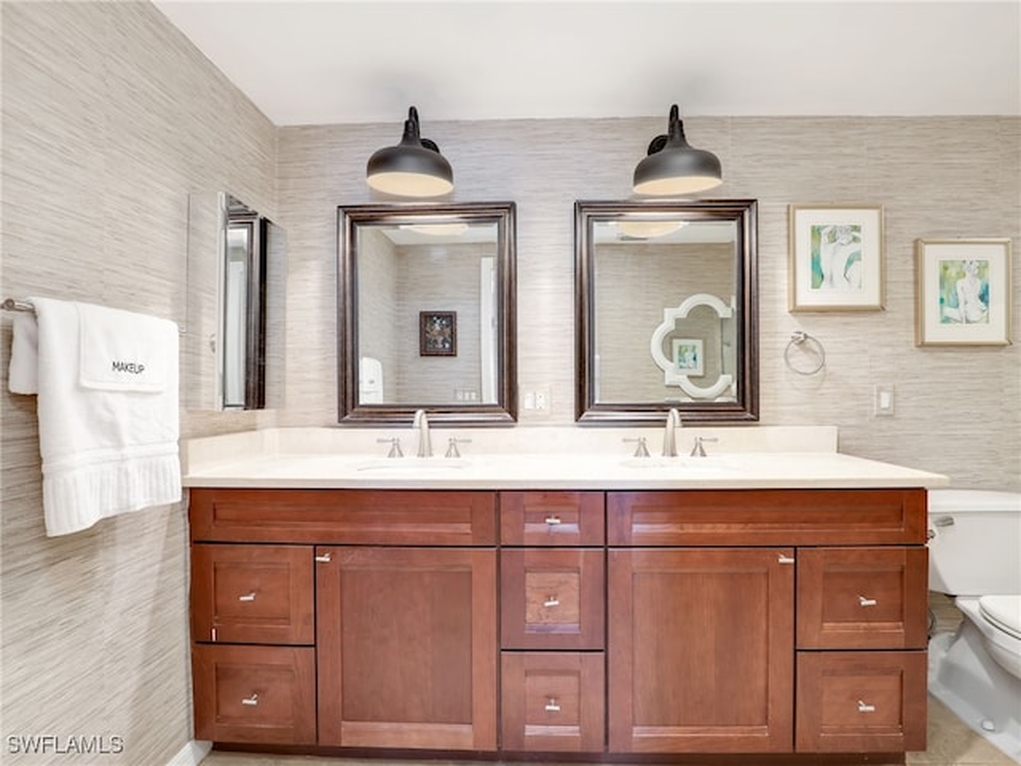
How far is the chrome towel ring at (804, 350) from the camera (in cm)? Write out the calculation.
Opposite edges: (803, 330), (803, 376)
True size ≈ 17.9 cm
Size in the image = 376 − 330 = 46 px
Focal length ≈ 540 px
Distance from the camera = focal length × true size ÷ size in the image = 540 × 17.9 ÷ 46 = 210.1 cm
